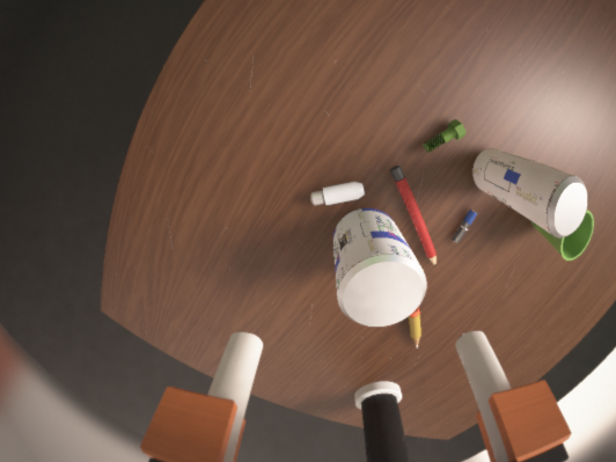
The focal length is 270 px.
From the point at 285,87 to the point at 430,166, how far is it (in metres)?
0.172

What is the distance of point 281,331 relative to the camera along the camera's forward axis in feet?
1.207

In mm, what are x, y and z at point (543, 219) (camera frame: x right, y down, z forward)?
(180, -12, 147)

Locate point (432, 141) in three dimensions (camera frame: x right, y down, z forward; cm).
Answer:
(12.4, -9.2, 23.8)

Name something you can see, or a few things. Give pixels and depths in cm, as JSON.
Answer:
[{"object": "battery", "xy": [464, 226], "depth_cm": 27.5}, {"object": "plug", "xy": [337, 193], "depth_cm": 26.2}, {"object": "marker", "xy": [413, 212], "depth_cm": 27.1}, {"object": "can", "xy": [375, 270], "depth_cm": 18.9}, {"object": "bolt", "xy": [445, 136], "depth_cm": 23.2}]

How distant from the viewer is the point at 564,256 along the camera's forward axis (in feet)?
0.691

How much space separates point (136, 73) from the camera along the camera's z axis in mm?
837

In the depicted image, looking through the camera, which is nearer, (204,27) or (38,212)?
(204,27)

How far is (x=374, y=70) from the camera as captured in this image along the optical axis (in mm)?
224

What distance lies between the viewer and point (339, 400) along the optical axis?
445 mm

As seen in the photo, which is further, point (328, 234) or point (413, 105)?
point (328, 234)

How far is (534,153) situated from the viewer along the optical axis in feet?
0.779

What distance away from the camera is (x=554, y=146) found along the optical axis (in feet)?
0.750

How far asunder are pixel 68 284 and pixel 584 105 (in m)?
2.480

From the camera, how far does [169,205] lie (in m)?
0.295

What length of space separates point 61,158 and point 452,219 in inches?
68.35

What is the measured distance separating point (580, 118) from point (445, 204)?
0.264 metres

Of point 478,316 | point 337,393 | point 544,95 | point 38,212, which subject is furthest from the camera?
point 38,212
